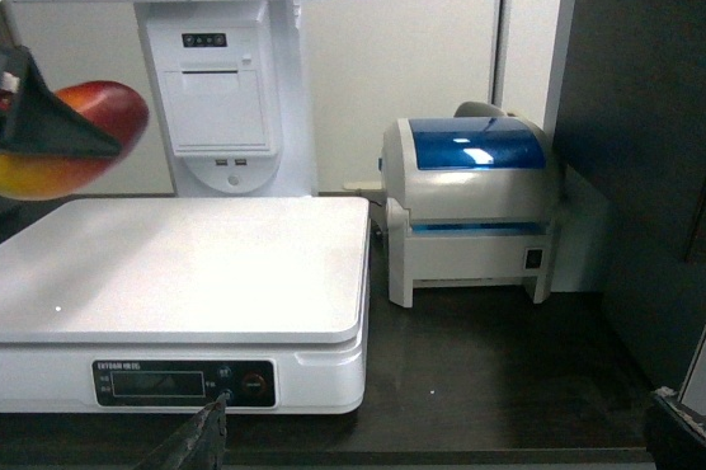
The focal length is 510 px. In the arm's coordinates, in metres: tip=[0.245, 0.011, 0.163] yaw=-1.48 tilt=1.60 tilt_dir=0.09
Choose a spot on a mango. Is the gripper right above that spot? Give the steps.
Mango: pixel (104, 106)
Where the gripper would land: below the image
Offset right in the image ≈ -0.199 m
Offset up in the image ≈ 0.280 m
Image right, in the arm's axes = (cos(yaw), sin(yaw)) = (cos(-1.48), sin(-1.48)) = (0.091, -0.996)
Image up, in the arm's axes = (-sin(yaw), cos(yaw)) = (0.996, 0.091)
Move = offset right × image right + offset up × image up = -0.199 × (0.091, -0.996) + 0.280 × (0.996, 0.091) = (0.261, 0.224) m
Target = tip + move = (0.245, 0.011) + (0.261, 0.224) = (0.506, 0.235) m
Distance to move = √(0.261² + 0.224²) = 0.344 m
Lined up (within 0.02 m)? 0.344 ≥ 0.02, so no
